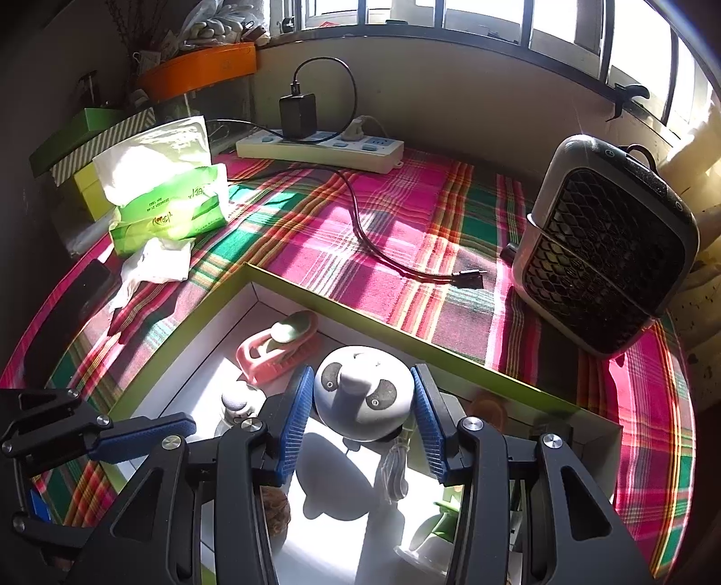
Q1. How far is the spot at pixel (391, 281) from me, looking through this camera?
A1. 19.7 centimetres

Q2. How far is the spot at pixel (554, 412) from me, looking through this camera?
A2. 10.7 centimetres

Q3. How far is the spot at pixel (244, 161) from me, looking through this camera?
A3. 36.2 centimetres

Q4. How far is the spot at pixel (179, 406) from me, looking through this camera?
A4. 13.0 centimetres

